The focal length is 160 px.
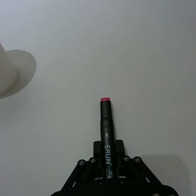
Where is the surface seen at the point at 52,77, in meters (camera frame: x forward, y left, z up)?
(0.231, 0.064, 0.030)

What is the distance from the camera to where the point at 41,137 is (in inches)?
7.61

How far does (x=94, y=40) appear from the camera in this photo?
0.25 metres

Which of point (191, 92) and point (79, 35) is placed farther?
point (79, 35)

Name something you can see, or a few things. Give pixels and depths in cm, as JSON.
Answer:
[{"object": "black pen", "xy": [106, 130], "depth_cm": 16.5}]

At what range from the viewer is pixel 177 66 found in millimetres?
213

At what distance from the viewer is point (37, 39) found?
0.27 meters

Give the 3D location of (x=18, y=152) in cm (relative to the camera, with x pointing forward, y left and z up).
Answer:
(19.0, 9.2, -6.4)

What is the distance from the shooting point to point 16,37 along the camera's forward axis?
0.28 metres

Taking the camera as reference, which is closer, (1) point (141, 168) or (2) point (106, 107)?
(1) point (141, 168)

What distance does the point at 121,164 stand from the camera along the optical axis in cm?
14.7

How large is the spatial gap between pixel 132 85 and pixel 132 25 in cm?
11.4

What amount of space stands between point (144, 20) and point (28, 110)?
0.23 meters

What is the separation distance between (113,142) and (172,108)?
85mm

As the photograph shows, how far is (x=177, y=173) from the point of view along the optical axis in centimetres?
16.0

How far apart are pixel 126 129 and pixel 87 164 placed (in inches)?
2.44

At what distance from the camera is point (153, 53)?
0.747 feet

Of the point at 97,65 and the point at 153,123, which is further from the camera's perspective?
the point at 97,65
